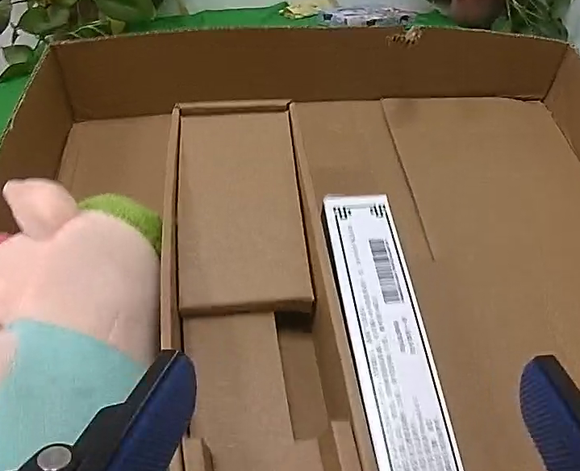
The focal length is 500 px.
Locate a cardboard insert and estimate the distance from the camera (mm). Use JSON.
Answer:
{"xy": [239, 213], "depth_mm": 279}

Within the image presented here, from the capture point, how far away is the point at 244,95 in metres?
0.400

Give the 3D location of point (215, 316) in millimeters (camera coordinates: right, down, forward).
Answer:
(-39, 42, 255)

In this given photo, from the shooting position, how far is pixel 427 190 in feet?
1.163

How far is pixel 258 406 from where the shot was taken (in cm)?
22.8

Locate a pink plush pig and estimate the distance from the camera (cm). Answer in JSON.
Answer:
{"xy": [56, 309], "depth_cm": 19.1}

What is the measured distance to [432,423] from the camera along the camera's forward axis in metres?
0.195

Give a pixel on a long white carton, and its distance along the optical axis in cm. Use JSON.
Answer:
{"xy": [394, 356], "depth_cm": 21.4}

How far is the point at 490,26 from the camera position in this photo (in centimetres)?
99.2

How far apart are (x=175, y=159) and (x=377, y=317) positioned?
0.151 meters

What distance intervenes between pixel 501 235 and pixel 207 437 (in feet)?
0.788

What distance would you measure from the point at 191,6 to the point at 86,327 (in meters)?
1.125

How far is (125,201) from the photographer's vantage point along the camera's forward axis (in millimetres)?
255

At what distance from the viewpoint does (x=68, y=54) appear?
348 mm

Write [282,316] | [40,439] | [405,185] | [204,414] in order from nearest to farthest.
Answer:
[40,439]
[204,414]
[282,316]
[405,185]

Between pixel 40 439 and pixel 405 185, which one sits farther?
pixel 405 185

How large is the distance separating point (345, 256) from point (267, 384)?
0.075 metres

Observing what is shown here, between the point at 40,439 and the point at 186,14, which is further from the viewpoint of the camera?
the point at 186,14

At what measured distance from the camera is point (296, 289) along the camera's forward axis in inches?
10.07

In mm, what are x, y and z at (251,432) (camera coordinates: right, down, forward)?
(-20, 92, 220)
